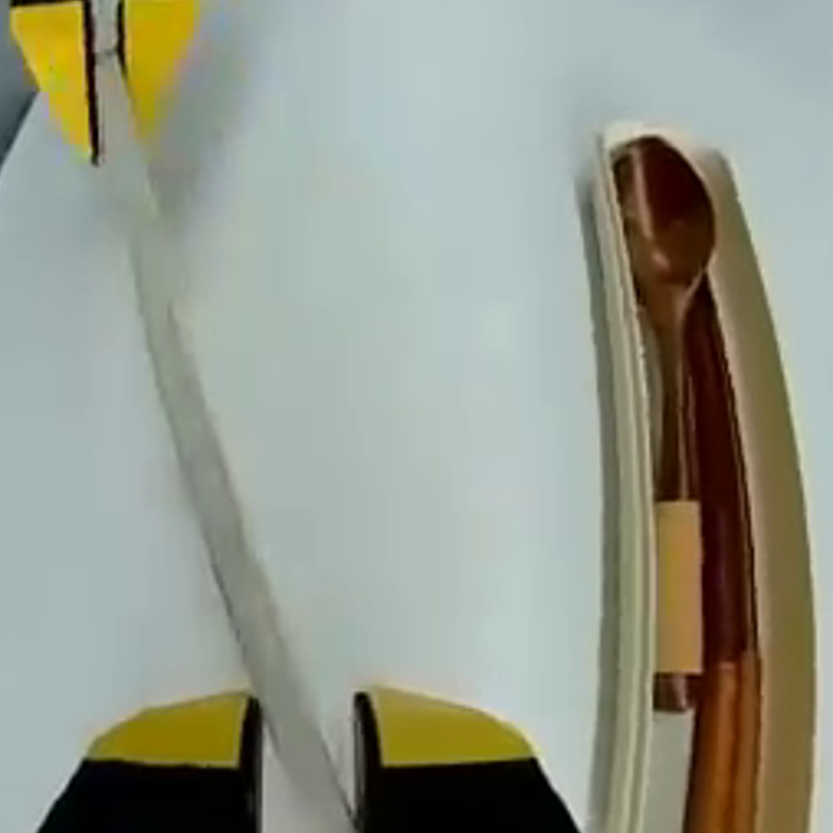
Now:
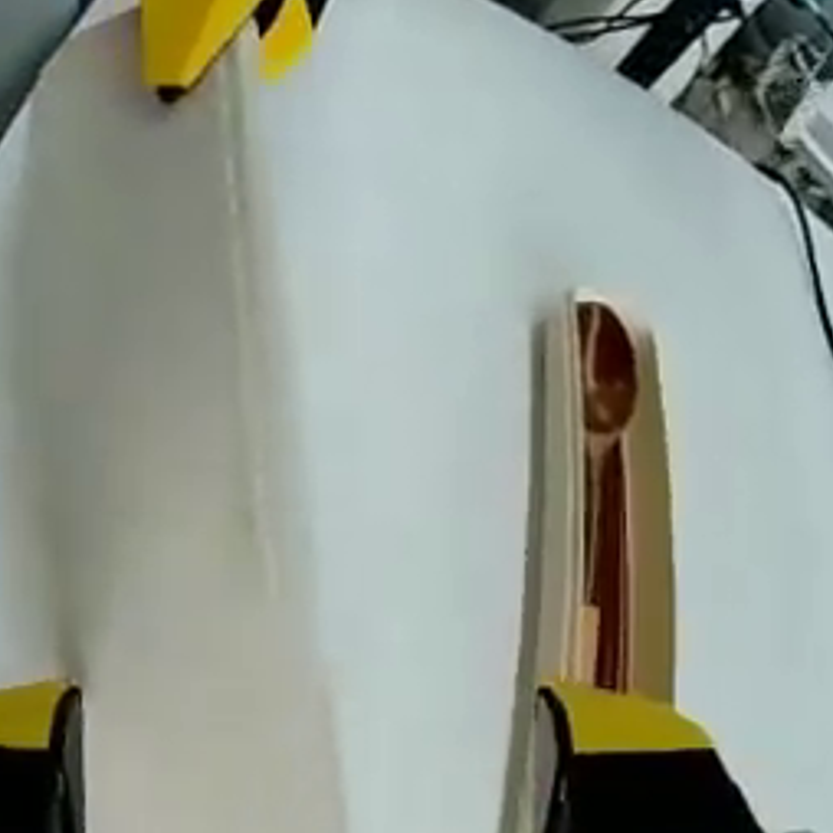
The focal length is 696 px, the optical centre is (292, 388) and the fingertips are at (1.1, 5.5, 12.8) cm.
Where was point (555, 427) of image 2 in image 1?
[610, 298]
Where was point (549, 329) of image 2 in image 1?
[594, 183]
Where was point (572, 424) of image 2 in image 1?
[622, 289]
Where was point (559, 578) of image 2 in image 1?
[630, 475]
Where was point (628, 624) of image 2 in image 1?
[748, 513]
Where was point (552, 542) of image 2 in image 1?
[622, 437]
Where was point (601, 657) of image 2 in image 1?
[711, 560]
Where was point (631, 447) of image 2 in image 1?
[725, 299]
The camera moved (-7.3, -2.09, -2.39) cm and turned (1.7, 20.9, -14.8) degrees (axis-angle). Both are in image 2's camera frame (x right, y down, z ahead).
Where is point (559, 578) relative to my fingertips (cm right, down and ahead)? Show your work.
Match in image 1: (630, 475)
Lens distortion: large, but it has little effect on this depth
With the camera's turn undone = (630, 475) rotated by (-1.7, -20.9, 14.8) degrees = (324, 532)
Shift in x = 324 - 559 = -235 px
Pixels from centre = 324 - 292 = 32 px
Depth = (focal length × move right - pixels from centre × move ahead) / shift = (696 × (-7.3) - 32 × (-2.39)) / (-235) = (-5080.8 - (-76.48)) / (-235) = -5004.32 / (-235) = 21.3 cm
Right of the camera ≈ 8.9 cm
Down from the camera ≈ 6.3 cm
From the fingertips = (right, down, depth) - fingertips = (8.9, 6.3, 21.3) - (1.1, 5.5, 12.8) = (7.8, 0.8, 8.5) cm
Would closing now pinch that exact spot? no
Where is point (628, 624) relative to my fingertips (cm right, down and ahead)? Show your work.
Match in image 1: (748, 513)
Lens distortion: large, but it has little effect on this depth
With the camera's turn undone = (748, 513) rotated by (-1.7, -20.9, 14.8) degrees = (407, 584)
Shift in x = 407 - 628 = -221 px
Pixels from centre = 407 - 292 = 115 px
Depth = (focal length × move right - pixels from centre × move ahead) / shift = (696 × (-7.3) - 115 × (-2.39)) / (-221) = (-5080.8 - (-274.85)) / (-221) = -4805.95 / (-221) = 21.7 cm
Right of the camera ≈ 12.0 cm
Down from the camera ≈ 8.4 cm
From the fingertips = (right, down, depth) - fingertips = (12.0, 8.4, 21.7) - (1.1, 5.5, 12.8) = (10.9, 2.9, 8.9) cm
Would closing now pinch that exact spot? no
